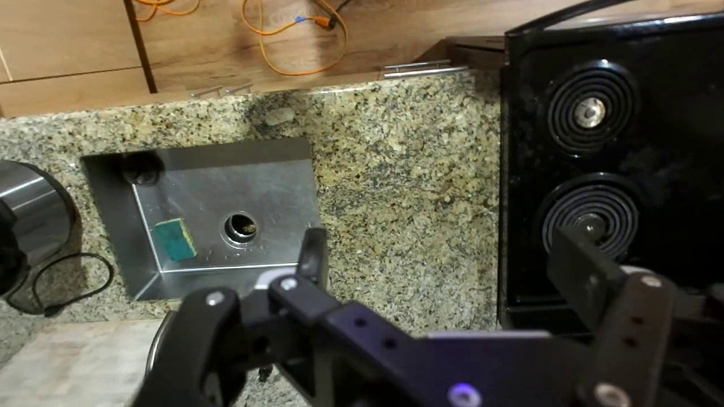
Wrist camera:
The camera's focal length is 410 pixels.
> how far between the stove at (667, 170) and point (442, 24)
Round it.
105 centimeters
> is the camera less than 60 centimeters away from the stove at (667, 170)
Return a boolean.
false
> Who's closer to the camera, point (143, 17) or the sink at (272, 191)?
the sink at (272, 191)
